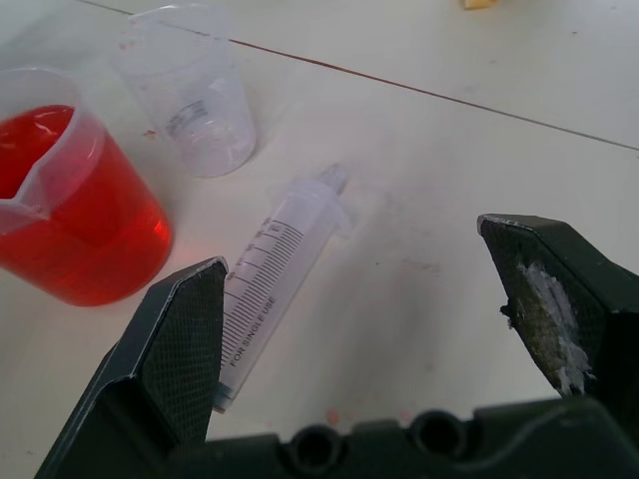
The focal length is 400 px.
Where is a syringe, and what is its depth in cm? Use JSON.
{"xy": [271, 284], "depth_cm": 19.9}
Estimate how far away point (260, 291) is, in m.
0.195
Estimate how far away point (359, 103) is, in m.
0.277
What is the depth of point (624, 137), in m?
0.243
